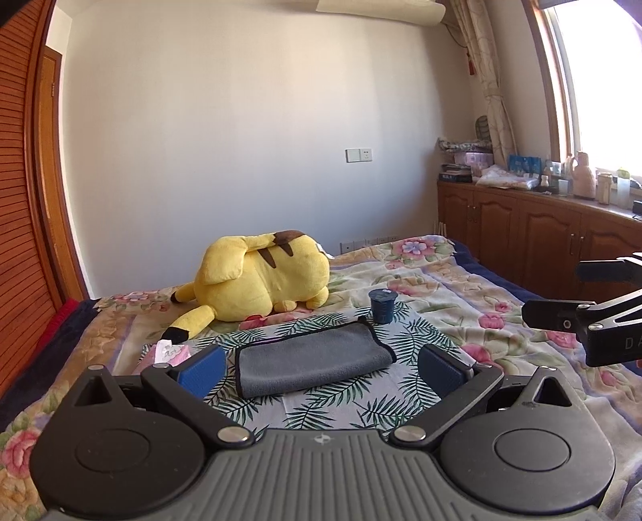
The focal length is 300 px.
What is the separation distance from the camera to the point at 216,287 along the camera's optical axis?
0.720m

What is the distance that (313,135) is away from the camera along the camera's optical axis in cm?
162.2

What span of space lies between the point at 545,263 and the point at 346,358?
1197 mm

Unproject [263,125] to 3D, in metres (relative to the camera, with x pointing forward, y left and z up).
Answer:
(1.533, 0.350, 0.879)

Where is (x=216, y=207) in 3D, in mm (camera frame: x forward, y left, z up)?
(1624, 626, 410)

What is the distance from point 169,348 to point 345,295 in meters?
0.515

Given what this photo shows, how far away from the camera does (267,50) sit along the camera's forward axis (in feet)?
4.499

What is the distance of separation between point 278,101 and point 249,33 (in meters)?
0.526

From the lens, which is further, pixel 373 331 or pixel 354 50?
pixel 354 50

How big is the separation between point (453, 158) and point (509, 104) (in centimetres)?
57.7

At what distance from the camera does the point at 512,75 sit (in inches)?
49.97

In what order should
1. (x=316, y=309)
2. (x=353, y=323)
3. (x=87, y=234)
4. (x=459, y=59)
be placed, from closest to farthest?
(x=353, y=323)
(x=316, y=309)
(x=87, y=234)
(x=459, y=59)

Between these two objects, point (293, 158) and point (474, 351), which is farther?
point (293, 158)

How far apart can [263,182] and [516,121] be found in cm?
163.8

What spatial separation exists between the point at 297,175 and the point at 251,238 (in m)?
1.024

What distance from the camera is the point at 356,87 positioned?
5.156 ft

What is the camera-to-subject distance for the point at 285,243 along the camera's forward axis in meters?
0.809

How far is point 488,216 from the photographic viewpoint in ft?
4.881

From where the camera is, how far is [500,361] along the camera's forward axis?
50.8 cm

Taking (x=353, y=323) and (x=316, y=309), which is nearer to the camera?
(x=353, y=323)

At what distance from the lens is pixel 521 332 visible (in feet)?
1.912

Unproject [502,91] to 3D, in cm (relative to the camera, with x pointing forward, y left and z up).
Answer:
(139.5, -115.2, 121.2)

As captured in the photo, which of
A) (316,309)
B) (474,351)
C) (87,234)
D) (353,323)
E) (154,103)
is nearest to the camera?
(474,351)
